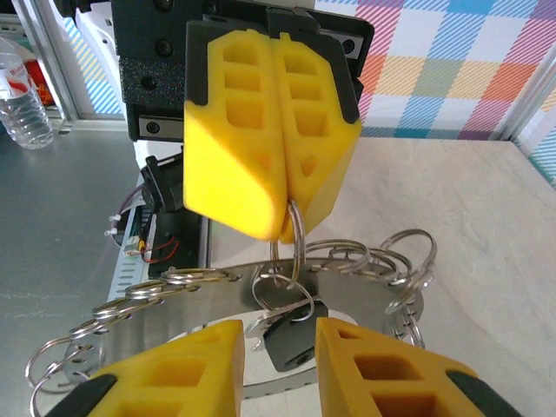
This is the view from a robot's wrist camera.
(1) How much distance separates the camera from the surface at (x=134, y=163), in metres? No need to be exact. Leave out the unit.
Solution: 0.64
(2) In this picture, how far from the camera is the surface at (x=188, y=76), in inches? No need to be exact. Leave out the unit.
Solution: 4
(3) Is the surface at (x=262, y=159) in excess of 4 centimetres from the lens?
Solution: yep
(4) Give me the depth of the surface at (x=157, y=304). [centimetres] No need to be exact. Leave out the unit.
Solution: 11
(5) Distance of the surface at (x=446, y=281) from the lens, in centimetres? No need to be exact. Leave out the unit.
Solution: 53
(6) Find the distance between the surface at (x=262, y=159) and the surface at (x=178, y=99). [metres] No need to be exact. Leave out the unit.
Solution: 0.07
